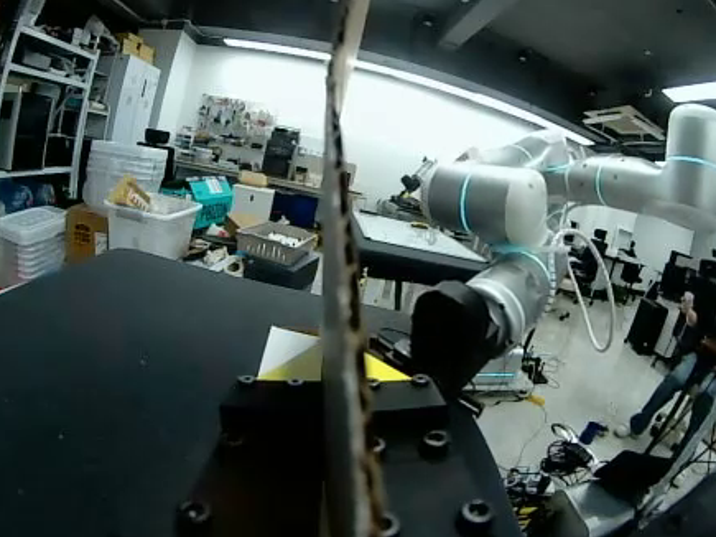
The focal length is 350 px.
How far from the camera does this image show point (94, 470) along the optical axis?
180 millimetres

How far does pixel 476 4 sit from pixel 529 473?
3702 mm

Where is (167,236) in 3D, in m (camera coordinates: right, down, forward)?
(-0.695, -0.101, 1.130)

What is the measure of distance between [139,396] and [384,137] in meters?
5.019

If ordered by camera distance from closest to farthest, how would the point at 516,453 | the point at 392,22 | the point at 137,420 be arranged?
the point at 137,420 → the point at 516,453 → the point at 392,22

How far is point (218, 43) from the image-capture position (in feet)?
13.707

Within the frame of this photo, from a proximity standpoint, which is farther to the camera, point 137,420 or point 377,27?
point 377,27

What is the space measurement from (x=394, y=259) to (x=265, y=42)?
4.407m

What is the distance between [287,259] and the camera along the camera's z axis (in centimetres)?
122.9

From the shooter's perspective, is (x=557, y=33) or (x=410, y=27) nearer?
(x=557, y=33)

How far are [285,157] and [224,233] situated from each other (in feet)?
10.160

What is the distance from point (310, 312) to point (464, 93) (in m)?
5.215

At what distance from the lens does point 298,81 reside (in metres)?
4.488

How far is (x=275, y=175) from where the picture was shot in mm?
4358

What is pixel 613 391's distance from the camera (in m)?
2.049

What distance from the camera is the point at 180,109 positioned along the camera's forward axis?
4.282 metres

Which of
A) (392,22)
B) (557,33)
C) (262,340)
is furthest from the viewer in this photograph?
(392,22)

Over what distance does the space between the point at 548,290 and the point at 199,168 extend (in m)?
4.579

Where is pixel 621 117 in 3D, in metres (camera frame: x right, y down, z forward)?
(3.630, -1.856, 3.368)

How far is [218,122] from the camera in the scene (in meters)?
4.427

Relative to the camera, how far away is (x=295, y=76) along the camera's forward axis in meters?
4.466

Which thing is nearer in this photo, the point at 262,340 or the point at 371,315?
the point at 262,340

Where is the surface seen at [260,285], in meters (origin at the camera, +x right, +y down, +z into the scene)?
(-0.192, 0.037, 0.672)
